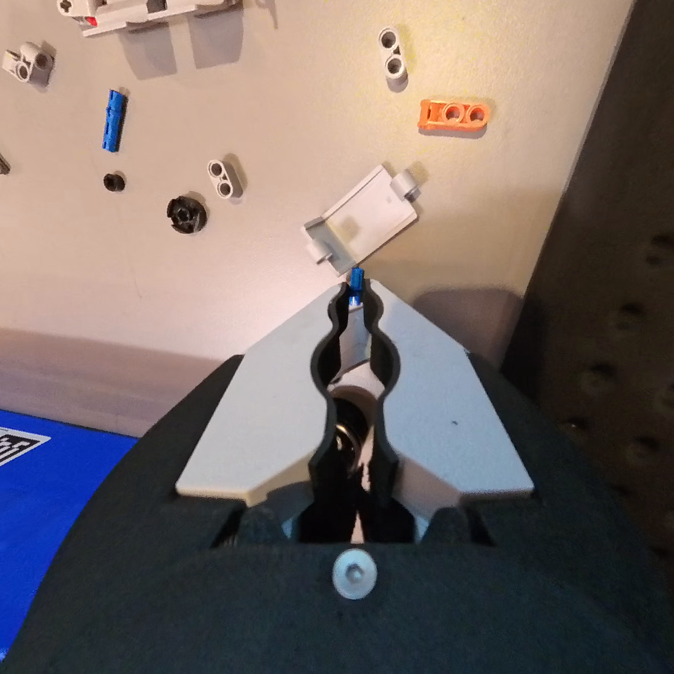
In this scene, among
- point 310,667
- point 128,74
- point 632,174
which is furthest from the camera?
point 128,74

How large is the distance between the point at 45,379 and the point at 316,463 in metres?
0.223

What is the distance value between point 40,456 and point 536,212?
10.03 inches

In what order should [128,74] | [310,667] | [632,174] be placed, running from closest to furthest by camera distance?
1. [310,667]
2. [632,174]
3. [128,74]

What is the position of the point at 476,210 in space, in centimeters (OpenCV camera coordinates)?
(5.4, -4.8, 13.1)

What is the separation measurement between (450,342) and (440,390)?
2.0cm

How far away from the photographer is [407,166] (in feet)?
0.437

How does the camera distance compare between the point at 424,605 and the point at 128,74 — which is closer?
the point at 424,605

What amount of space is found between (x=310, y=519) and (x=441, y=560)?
15.4 centimetres

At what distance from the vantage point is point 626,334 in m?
0.113

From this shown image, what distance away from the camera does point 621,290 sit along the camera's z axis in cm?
10.9

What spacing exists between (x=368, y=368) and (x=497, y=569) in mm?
117

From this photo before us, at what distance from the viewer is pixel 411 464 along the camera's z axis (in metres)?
0.068

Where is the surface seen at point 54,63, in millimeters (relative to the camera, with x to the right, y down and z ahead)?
(-119, -117, 158)

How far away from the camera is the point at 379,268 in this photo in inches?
5.87

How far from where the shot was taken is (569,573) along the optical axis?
0.052 m

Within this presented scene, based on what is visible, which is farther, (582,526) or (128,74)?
(128,74)

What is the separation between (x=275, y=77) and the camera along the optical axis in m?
0.136

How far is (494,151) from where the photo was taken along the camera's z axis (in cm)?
12.4

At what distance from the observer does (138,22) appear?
0.418ft

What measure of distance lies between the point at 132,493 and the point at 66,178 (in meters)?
0.174

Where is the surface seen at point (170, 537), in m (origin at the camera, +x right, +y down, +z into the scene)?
(-0.025, 0.031, 0.060)
